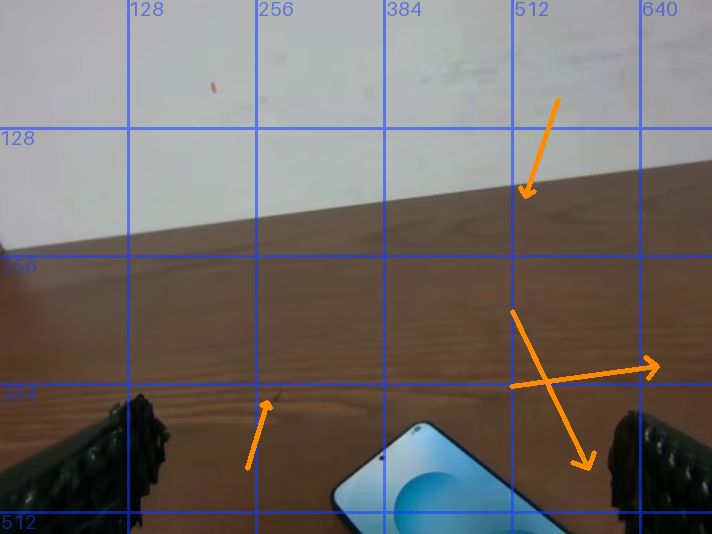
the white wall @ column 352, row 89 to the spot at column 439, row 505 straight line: 45 centimetres.
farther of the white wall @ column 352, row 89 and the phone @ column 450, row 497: The white wall.
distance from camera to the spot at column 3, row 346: 47 centimetres.
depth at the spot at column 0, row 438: 36 centimetres.
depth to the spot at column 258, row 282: 49 centimetres.
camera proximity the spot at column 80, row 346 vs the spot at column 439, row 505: The spot at column 439, row 505.
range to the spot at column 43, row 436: 36 centimetres.
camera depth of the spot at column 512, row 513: 23 centimetres.
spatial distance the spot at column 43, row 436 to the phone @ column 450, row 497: 29 centimetres.
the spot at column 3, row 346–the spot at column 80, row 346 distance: 9 centimetres.
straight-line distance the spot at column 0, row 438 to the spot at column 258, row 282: 23 centimetres.
